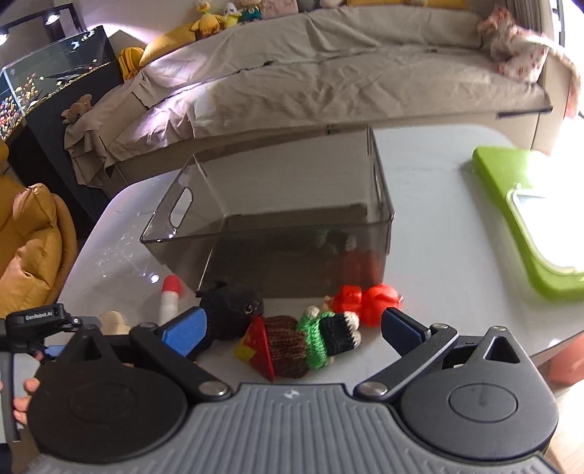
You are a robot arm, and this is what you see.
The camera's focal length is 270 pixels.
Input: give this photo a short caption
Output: A black gripper reaches toward a group of colorful toys in front of an open see-through bin.
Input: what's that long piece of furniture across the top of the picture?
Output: It's a beige sofa with some soft toys along the top.
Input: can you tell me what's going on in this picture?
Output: A two-fingered black gripper is over a pale table with several small toys and a clear brownish bin on it, with a sofa behind and another black device held by a hand at the left edge.
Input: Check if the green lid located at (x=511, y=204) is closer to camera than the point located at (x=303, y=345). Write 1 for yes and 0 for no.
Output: 0
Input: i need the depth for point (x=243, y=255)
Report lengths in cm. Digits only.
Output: 30.2
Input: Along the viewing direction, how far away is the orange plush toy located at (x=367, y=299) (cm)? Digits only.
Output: 29.6
